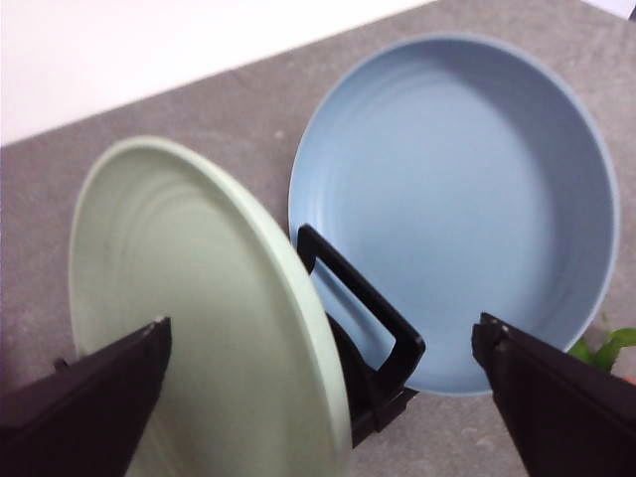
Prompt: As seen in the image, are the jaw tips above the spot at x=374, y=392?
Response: yes

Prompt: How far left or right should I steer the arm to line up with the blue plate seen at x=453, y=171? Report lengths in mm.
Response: right by 76mm

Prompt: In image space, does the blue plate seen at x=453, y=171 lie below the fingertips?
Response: no

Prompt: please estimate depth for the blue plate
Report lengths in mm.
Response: 269mm

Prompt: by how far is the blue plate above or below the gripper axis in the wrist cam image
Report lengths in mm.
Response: up by 15mm

